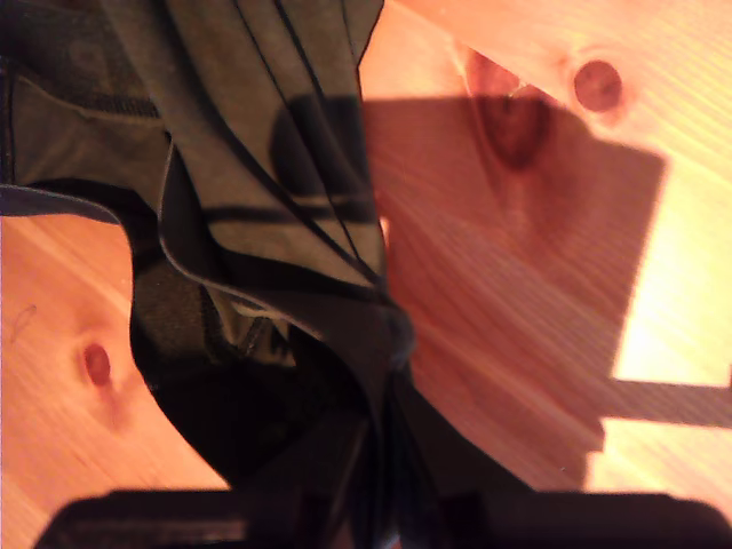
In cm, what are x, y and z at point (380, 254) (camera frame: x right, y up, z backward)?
(0.2, 0.7, -17.0)

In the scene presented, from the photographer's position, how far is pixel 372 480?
113 mm

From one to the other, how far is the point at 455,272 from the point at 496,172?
0.034 m

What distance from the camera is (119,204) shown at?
0.603 ft

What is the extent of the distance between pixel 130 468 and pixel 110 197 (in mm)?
102

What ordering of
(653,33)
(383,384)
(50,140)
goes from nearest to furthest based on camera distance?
(383,384), (653,33), (50,140)

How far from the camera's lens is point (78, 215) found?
19.8cm

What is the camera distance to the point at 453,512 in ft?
0.216

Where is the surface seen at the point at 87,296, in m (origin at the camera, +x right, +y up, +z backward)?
(-0.109, -0.009, -0.201)

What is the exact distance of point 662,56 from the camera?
0.501ft

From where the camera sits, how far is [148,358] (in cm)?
17.5

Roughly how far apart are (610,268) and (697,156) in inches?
1.57

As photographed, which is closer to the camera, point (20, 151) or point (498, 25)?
point (498, 25)

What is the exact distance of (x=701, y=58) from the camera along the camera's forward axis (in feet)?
0.494

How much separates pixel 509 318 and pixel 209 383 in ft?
0.323

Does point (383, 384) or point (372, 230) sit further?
point (372, 230)

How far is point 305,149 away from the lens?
168 millimetres

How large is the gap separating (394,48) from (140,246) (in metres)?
0.108

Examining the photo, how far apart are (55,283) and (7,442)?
7.0cm

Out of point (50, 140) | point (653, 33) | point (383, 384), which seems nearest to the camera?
point (383, 384)

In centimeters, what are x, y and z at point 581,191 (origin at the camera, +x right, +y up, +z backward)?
(6.4, 2.5, -15.9)

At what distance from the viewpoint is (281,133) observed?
17.0cm

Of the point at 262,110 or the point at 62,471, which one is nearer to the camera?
the point at 262,110
